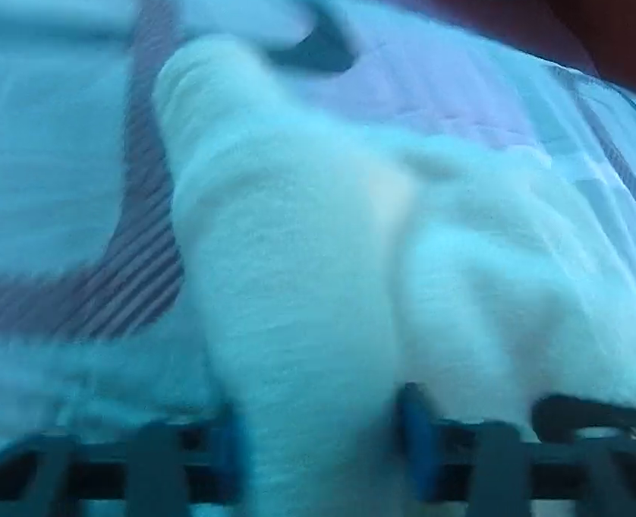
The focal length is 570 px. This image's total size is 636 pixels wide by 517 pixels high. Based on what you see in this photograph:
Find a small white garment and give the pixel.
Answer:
(344,232)

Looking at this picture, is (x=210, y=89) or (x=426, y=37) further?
(x=426, y=37)

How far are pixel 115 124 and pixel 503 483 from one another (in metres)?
0.196

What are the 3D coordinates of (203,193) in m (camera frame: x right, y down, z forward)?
(-0.029, -0.016, 0.142)

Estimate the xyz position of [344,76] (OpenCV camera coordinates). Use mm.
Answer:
(14, -97, 292)

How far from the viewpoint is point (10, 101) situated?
20.1 centimetres

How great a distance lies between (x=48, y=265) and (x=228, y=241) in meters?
0.075

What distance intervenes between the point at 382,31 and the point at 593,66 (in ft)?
3.489

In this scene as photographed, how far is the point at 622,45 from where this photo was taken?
3.628ft

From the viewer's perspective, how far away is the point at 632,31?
1.079 meters

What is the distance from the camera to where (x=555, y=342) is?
17.3 cm

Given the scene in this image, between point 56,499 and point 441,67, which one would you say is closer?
point 56,499

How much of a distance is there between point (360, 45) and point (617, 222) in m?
0.192

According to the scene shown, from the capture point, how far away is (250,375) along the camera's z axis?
0.387 ft

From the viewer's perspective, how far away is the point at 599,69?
1.168m

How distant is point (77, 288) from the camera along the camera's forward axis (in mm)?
169

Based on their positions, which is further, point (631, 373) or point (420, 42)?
point (420, 42)

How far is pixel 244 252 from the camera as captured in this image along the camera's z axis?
13.0cm
